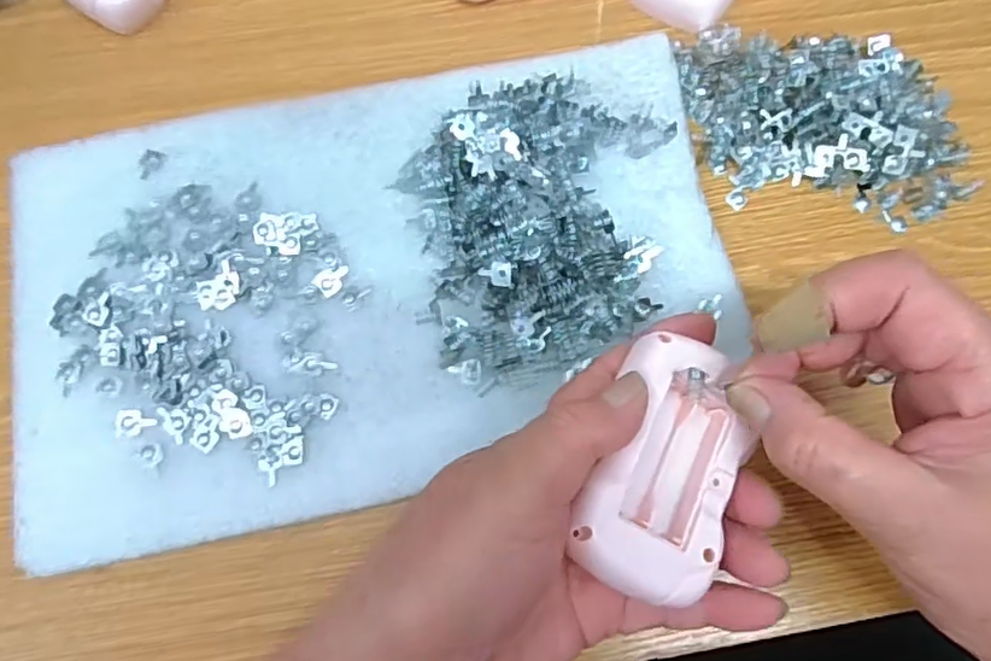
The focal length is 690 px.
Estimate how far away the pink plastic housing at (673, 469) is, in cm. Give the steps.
Opposite edges: (709, 344), (625, 596)
True size ~ 8.8 cm
Size in pixels = sqrt((709 - 625)**2 + (596 - 344)**2) = 266 px
Depth = focal length * true size / size in pixels = 690 * 8.8 / 266 = 22.8 cm
